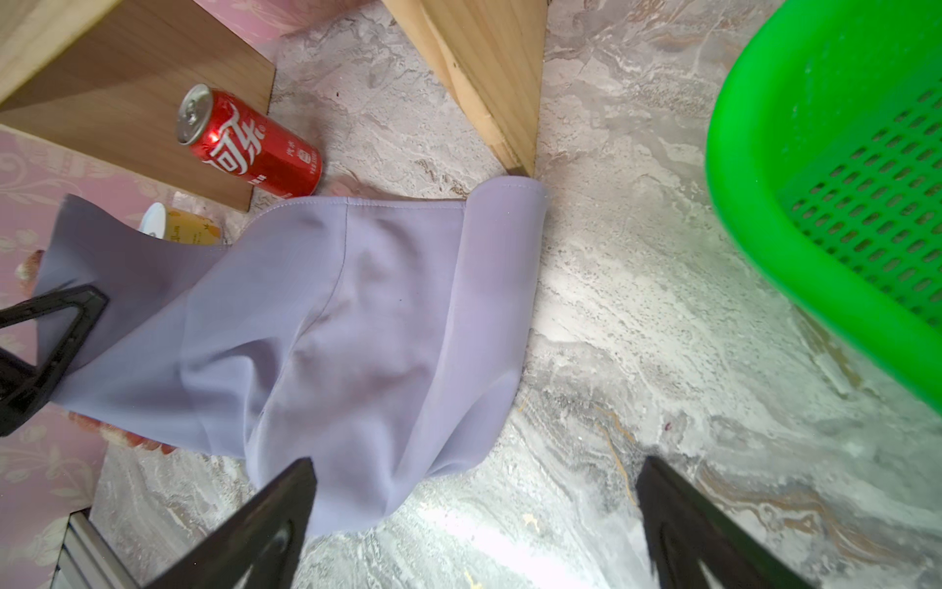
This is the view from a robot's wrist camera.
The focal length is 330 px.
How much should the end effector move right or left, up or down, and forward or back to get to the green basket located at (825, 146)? Estimate: 193 millimeters to the right, 72 millimeters up and 134 millimeters forward.
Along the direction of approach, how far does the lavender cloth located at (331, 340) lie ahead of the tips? About 188 millimeters.
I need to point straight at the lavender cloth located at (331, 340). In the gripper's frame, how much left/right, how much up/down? To line the gripper up with the lavender cloth located at (331, 340) in its own frame, it should move 130 millimeters to the left and 87 millimeters down.
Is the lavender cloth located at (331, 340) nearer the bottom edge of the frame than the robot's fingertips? No.
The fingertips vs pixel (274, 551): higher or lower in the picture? In the picture, the fingertips appear higher than pixel (274, 551).
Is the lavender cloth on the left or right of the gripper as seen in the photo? Easy: left.
